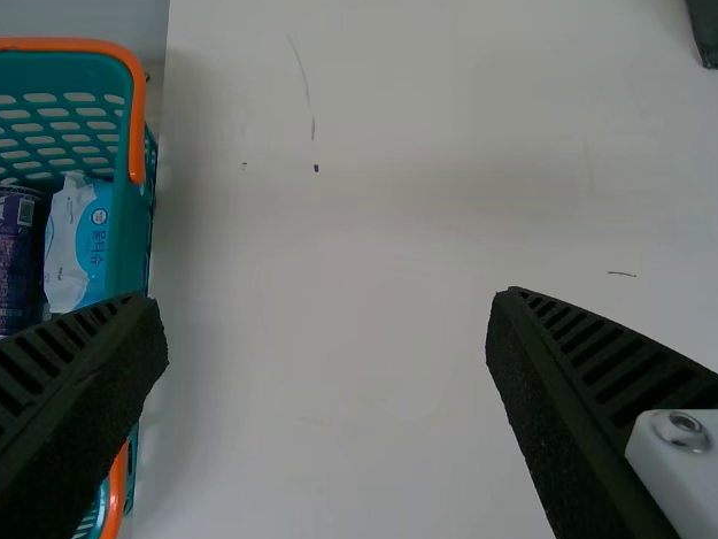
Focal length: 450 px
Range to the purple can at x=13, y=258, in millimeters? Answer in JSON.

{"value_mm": 422}

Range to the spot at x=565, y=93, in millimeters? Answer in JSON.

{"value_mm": 390}

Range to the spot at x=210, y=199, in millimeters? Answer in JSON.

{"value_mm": 349}

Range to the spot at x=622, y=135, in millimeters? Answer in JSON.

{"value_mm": 383}

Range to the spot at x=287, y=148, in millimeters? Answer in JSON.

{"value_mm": 363}

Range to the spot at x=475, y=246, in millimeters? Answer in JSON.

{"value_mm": 351}

